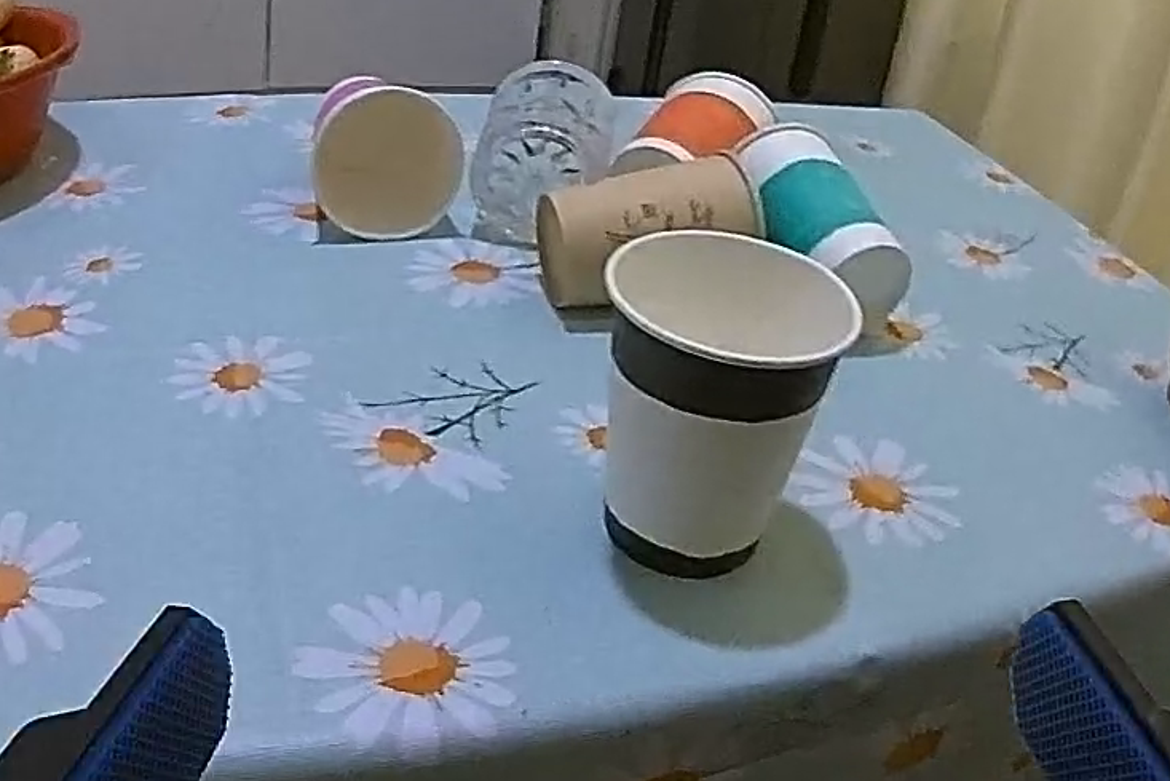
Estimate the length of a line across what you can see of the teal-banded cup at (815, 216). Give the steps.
Physical span ~ 10.7 cm
Opposite edges: (756, 135), (887, 315)
Span in the image = sqrt((887 - 756)**2 + (315 - 135)**2) = 223 px
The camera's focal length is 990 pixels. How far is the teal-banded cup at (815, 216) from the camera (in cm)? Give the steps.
Depth = focal length * physical span / span in the image = 990 * 10.7 / 223 = 47.5 cm
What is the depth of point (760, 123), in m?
0.527
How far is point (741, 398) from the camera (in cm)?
26.3
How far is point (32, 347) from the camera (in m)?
0.348
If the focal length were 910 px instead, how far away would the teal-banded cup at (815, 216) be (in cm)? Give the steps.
Depth = focal length * physical span / span in the image = 910 * 10.7 / 223 = 43.7 cm
